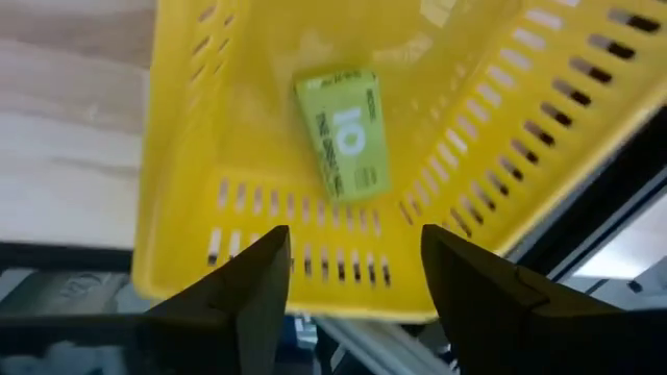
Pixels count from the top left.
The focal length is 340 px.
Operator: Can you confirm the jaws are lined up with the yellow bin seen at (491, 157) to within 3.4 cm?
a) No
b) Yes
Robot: a
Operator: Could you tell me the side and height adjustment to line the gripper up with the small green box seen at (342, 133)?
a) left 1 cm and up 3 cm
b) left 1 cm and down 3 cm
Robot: a
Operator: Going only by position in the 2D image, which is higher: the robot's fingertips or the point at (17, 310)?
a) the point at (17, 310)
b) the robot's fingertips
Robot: b
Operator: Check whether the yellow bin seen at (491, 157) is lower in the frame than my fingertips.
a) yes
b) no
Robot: b
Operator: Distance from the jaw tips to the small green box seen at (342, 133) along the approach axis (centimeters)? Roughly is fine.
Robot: 4 cm.
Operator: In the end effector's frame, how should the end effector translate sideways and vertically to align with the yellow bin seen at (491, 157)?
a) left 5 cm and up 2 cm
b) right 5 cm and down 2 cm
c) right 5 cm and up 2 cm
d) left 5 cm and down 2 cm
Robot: c
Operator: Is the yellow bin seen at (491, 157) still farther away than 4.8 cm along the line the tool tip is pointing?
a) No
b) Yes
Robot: a
